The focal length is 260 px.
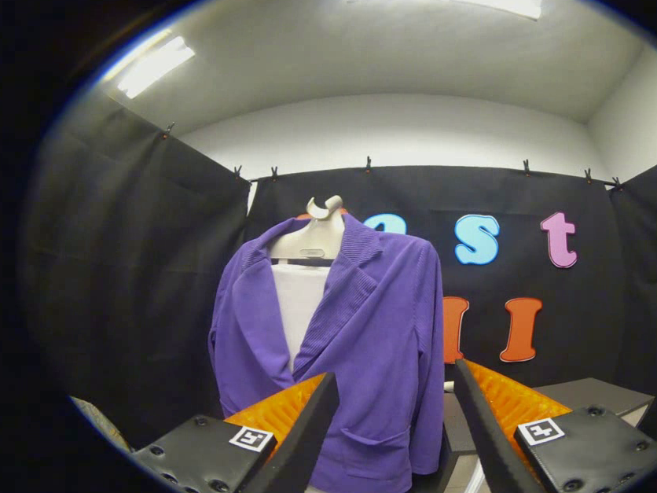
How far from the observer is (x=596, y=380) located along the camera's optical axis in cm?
34.2

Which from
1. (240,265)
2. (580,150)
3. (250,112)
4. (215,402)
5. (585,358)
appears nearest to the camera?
(240,265)

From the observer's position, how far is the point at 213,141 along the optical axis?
9.030 feet

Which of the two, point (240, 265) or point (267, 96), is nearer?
point (240, 265)

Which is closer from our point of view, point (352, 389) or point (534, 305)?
point (352, 389)

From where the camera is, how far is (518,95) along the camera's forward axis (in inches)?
59.24

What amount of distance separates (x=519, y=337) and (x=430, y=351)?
0.764m

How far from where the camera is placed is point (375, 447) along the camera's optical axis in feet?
0.902

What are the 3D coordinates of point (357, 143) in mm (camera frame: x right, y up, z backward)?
(189, 966, -1952)

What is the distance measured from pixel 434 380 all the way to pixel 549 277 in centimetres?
87.9

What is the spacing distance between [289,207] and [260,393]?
116.4 centimetres

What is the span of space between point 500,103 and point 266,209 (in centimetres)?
232.4

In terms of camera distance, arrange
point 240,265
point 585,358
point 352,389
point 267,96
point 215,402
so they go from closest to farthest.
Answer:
point 352,389 < point 240,265 < point 585,358 < point 215,402 < point 267,96

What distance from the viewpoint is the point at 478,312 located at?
33.86 inches

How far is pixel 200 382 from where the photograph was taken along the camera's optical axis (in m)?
0.891

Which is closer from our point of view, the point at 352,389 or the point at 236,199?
the point at 352,389

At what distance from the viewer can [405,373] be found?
0.324m

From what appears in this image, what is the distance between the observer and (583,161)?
1243 mm

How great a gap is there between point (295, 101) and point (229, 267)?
2.676 meters

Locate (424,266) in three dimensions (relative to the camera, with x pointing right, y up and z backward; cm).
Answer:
(15.5, -3.6, -39.5)

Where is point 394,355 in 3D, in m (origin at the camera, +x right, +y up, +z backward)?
(0.089, -0.183, -0.339)

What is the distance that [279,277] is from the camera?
1.541 feet

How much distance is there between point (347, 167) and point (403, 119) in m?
1.027
